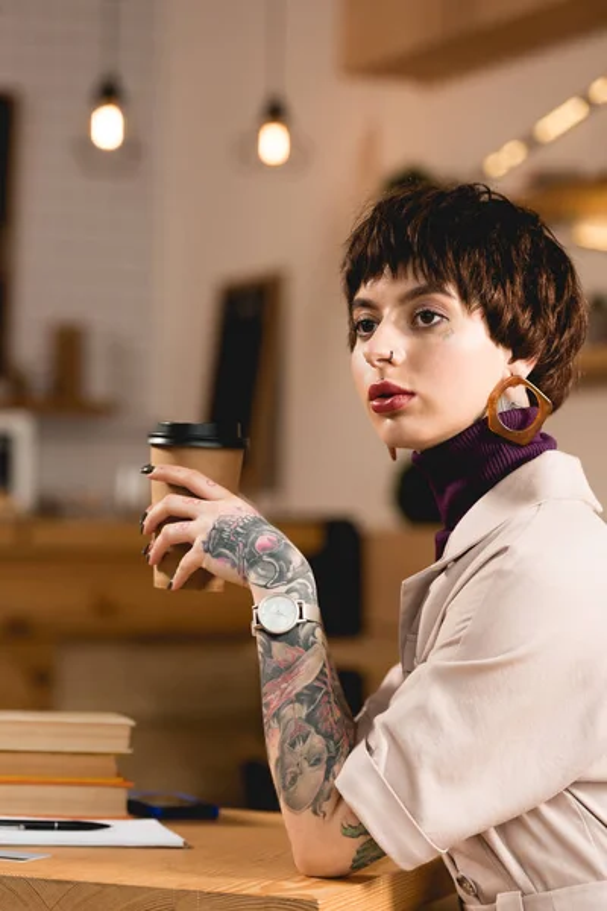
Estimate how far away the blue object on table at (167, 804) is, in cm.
183.3
